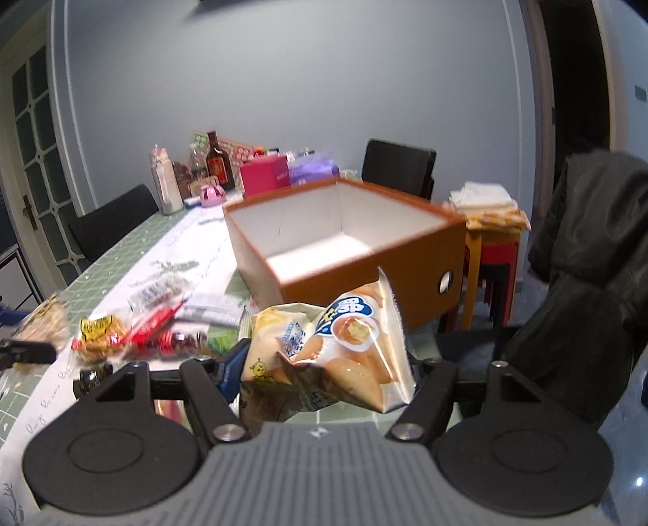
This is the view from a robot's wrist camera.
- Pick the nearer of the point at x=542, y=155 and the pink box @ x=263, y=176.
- the pink box @ x=263, y=176
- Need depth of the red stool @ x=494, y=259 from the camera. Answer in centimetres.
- 95.3 cm
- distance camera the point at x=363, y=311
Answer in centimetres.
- 13.1 cm
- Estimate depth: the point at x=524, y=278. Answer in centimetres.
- 153.5 cm
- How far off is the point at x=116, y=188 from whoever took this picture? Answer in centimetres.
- 118.2 cm
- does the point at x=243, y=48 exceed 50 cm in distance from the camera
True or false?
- true
